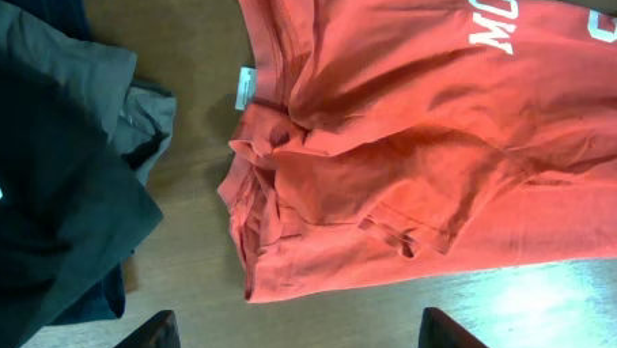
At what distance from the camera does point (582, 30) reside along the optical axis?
354 millimetres

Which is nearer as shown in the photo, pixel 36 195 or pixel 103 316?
pixel 36 195

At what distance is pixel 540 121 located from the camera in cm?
37.0

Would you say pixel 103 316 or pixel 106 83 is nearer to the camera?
pixel 106 83

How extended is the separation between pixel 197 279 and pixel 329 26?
234mm

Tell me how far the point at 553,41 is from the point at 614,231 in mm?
187

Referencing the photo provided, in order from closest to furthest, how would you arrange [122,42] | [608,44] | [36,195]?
[36,195] < [122,42] < [608,44]

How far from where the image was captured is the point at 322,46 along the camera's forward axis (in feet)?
1.095

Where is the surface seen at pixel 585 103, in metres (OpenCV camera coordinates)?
(0.235, -0.059, 0.376)

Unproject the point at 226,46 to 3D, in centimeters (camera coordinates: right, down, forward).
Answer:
(-6.4, -9.9, 34.2)

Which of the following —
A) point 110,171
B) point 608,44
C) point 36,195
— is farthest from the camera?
point 608,44

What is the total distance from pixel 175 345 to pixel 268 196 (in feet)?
0.835

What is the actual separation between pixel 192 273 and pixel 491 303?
10.87 inches

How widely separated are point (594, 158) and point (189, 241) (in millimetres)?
353

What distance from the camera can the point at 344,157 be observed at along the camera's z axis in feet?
1.141

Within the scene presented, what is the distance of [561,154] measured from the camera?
375 millimetres

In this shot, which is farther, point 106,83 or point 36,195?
point 106,83

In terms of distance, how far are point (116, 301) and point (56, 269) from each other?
9.4 cm

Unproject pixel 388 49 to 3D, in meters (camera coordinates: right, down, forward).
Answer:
(0.061, -0.095, 0.338)

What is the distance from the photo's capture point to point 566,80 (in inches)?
14.55

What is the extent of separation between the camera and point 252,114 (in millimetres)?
339

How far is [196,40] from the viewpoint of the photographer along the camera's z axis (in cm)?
33.9

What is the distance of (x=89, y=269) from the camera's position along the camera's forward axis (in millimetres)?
308
